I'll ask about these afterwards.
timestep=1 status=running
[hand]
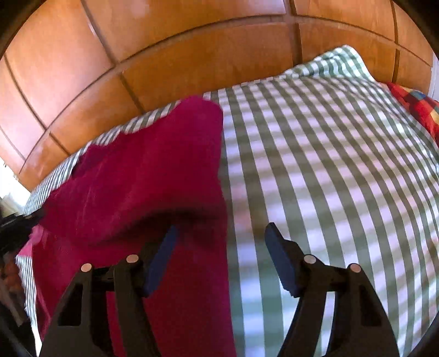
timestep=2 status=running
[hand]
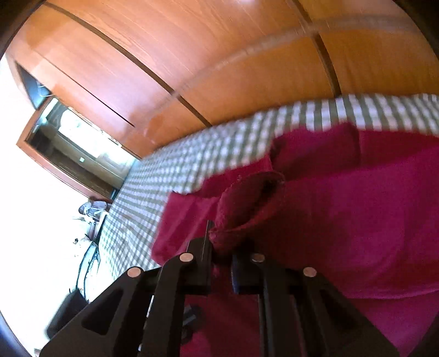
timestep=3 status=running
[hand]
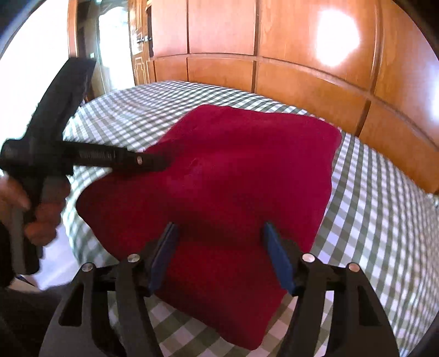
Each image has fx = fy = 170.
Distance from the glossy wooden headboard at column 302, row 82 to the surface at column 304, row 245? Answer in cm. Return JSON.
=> {"value_cm": 47.5}
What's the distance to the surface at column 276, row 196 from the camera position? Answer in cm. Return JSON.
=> {"value_cm": 13.3}
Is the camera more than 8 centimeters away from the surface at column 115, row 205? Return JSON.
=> {"value": true}
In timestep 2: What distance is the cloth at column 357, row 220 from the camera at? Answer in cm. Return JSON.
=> {"value_cm": 12.8}
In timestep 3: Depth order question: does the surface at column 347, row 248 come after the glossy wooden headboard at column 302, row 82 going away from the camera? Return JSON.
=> {"value": false}
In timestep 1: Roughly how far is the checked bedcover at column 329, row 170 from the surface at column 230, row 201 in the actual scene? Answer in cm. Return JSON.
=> {"value_cm": 10.2}
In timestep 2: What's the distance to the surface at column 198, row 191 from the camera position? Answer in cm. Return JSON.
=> {"value_cm": 30.7}
